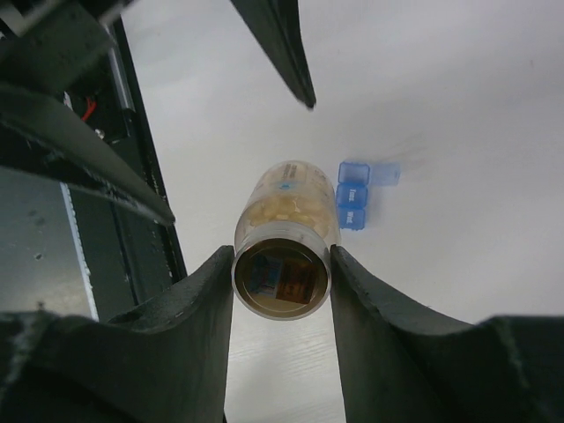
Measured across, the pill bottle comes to 0.04 m.
